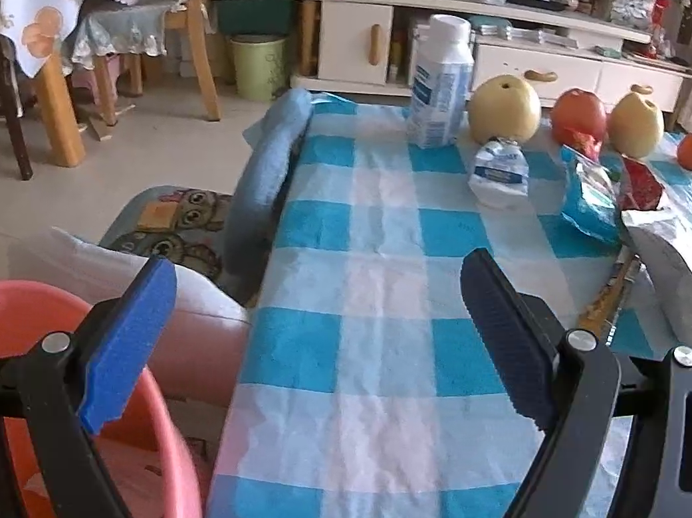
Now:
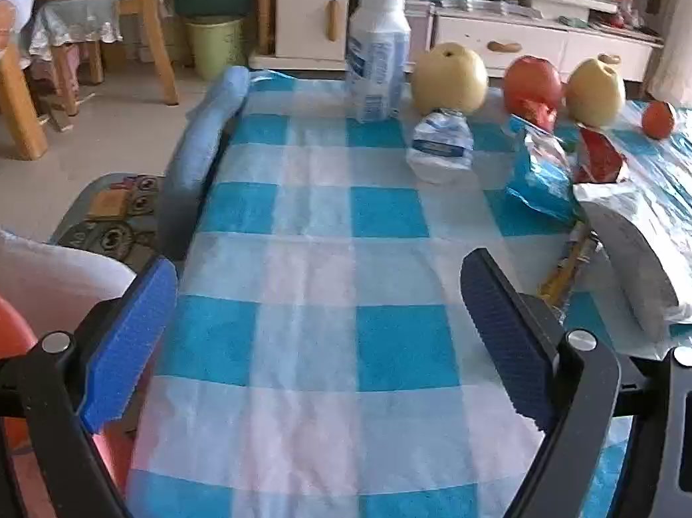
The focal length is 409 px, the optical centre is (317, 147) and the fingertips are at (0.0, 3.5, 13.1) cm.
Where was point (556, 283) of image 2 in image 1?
[607, 300]
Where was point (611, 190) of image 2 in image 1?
[653, 217]
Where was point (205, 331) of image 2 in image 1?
[291, 341]
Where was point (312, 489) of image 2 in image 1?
[397, 487]
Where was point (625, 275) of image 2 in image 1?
[665, 294]
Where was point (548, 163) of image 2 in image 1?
[596, 190]
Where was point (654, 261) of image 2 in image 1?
out of view
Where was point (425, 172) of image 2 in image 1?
[486, 197]
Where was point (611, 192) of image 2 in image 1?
[654, 219]
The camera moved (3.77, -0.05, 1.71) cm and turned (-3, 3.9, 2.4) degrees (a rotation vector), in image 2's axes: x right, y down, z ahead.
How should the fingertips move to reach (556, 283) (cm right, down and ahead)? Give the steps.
Match in image 1: (607, 300)
Lens distortion: too large to triangulate
Depth ~ 21.6 cm
Right of the camera ~ 15.2 cm
Down from the camera ~ 8.6 cm
Offset = (right, down, depth) - fingertips = (15.2, 8.6, 21.6) - (0.0, 3.5, 13.1) = (15.2, 5.1, 8.5) cm
Would closing now pinch that exact spot? no
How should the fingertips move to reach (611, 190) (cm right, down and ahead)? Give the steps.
Match in image 1: (653, 217)
Lens distortion: too large to triangulate
Depth ~ 25.8 cm
Right of the camera ~ 23.1 cm
Down from the camera ~ 3.4 cm
Offset = (right, down, depth) - fingertips = (23.1, 3.4, 25.8) - (0.0, 3.5, 13.1) = (23.1, -0.1, 12.7) cm
Would closing now pinch that exact spot? no
